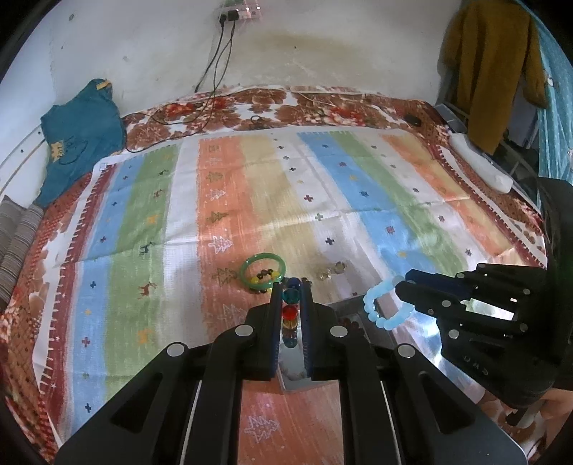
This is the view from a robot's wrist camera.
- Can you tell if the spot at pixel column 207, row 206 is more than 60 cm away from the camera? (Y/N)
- N
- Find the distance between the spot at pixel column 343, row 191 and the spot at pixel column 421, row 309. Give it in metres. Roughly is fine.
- 0.39 m
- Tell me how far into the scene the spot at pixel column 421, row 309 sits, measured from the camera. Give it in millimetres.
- 130 mm
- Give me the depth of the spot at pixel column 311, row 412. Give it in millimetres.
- 208 mm
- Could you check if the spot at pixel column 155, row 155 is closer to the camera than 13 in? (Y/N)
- N
